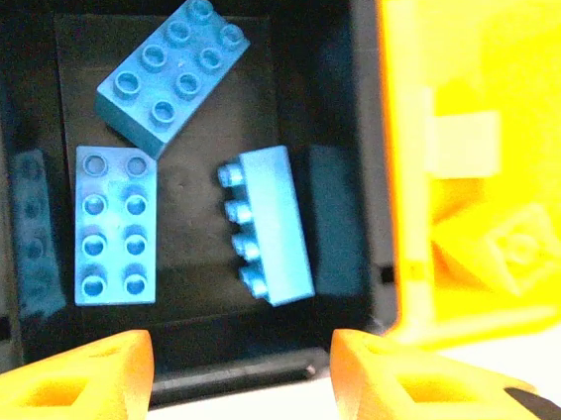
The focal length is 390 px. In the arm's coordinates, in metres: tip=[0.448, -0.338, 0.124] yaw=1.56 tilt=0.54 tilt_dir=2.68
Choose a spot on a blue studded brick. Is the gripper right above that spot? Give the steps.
Blue studded brick: pixel (265, 208)
Where the gripper would land: (189, 283)
Error right in the image ≈ 0.027 m
Error up in the image ≈ 0.035 m
Image right, in the arm's axes = (cos(yaw), sin(yaw)) = (cos(1.56), sin(1.56)) = (0.011, 1.000)
Image up, in the arm's axes = (-sin(yaw), cos(yaw)) = (-1.000, 0.011)
Move = error right × image right + error up × image up = 0.027 × (0.011, 1.000) + 0.035 × (-1.000, 0.011) = (-0.035, 0.027) m
Target = tip + move = (0.448, -0.338) + (-0.035, 0.027) = (0.413, -0.311) m
Distance to move = √((-0.035)² + 0.027²) = 0.044 m
Lined up (within 0.02 m)? 0.044 ≥ 0.02, so no
